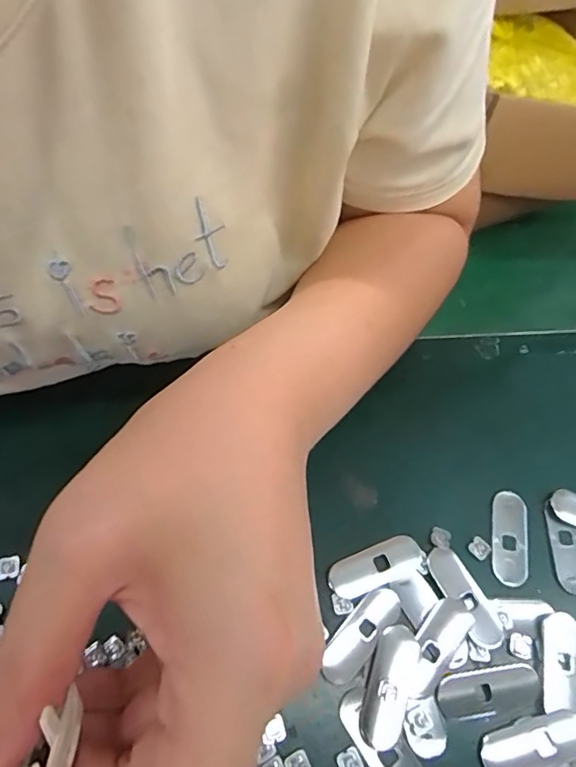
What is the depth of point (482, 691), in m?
0.238
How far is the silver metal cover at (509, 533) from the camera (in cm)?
27.8
